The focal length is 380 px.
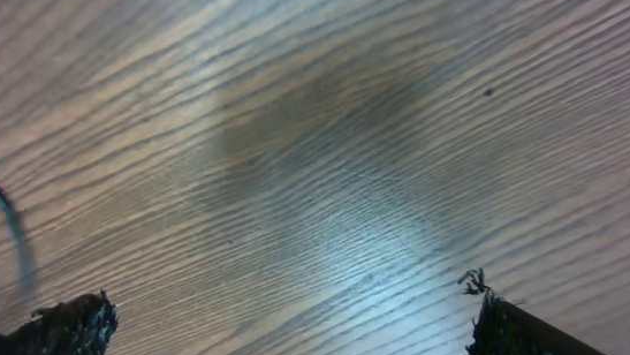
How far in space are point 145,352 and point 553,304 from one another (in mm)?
253

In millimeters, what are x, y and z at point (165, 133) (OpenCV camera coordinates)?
(-77, -23, 188)

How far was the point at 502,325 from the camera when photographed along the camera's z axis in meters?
0.087

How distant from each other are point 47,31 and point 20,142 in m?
0.062

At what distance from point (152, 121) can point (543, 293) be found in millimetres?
234

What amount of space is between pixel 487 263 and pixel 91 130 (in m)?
0.225

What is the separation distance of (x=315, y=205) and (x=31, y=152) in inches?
6.13

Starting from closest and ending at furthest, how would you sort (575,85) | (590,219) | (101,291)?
(575,85) → (590,219) → (101,291)

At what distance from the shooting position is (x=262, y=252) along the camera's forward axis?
0.694 ft

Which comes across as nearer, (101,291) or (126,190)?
(126,190)

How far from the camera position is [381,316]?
22.5cm

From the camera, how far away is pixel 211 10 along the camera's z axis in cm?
16.8

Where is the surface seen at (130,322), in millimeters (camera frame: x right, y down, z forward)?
(-118, 92, 232)

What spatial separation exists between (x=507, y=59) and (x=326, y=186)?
0.337 feet

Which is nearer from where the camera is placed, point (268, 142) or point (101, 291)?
point (268, 142)

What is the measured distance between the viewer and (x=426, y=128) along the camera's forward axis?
185mm

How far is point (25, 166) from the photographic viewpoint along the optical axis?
0.196 metres

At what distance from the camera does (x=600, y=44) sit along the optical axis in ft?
0.559

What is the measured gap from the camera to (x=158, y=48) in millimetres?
174

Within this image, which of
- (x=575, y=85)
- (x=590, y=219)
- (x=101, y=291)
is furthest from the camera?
(x=101, y=291)

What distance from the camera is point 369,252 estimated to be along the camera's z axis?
0.210 m

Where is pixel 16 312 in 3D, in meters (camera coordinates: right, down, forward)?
(-0.194, 0.088, 0.232)

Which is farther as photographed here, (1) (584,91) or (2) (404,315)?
(2) (404,315)
